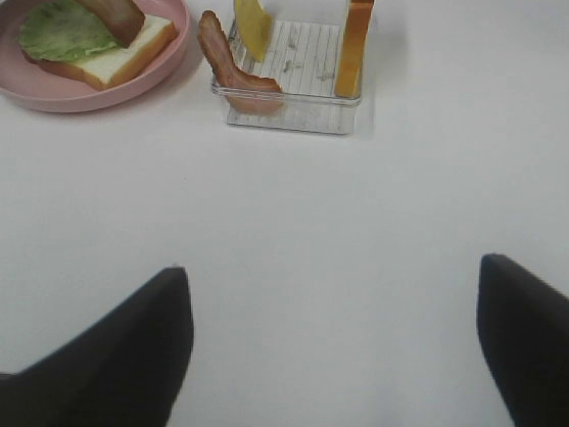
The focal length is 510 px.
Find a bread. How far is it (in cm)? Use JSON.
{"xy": [112, 68], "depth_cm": 48.0}
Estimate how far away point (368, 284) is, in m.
0.375
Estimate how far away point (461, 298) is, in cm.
37.1
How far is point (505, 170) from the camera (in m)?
0.452
